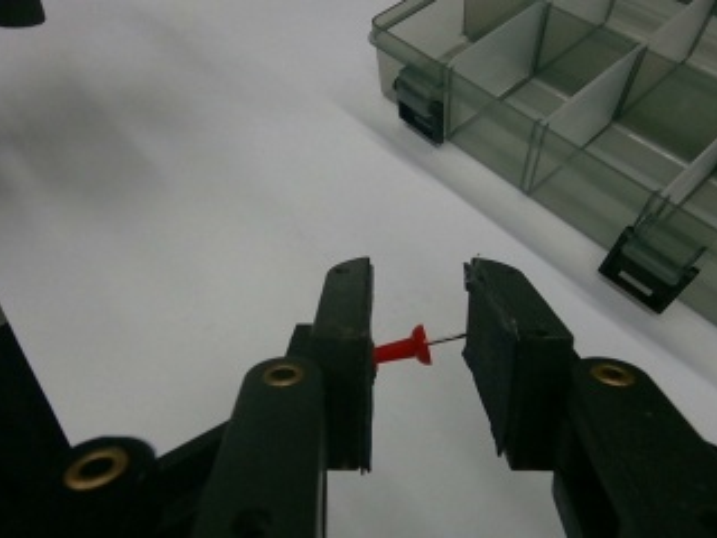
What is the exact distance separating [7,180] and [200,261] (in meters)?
0.12

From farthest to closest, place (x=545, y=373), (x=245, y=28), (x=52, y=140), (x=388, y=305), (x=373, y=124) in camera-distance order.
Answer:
(x=245, y=28) > (x=52, y=140) > (x=373, y=124) > (x=388, y=305) > (x=545, y=373)

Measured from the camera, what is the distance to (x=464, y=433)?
162mm

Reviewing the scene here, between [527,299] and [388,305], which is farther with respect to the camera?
[388,305]

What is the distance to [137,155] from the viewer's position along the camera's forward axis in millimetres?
252

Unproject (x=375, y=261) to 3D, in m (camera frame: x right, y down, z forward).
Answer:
(0.007, -0.003, 0.202)

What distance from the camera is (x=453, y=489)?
0.15 m

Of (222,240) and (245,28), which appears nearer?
(222,240)

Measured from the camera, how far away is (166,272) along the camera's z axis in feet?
0.70

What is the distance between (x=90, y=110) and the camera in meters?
0.28

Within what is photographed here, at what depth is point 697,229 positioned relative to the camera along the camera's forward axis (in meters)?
0.15

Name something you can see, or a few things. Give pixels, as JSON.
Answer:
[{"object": "red pushpin", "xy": [406, 346]}]

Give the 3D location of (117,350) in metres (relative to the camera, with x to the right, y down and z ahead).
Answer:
(-0.094, 0.032, 0.195)

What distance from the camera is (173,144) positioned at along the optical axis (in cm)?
25.3

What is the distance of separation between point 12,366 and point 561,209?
0.32 meters

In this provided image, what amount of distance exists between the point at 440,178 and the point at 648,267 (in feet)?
0.31

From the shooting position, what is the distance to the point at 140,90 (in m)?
0.28

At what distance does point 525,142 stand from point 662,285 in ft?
0.24
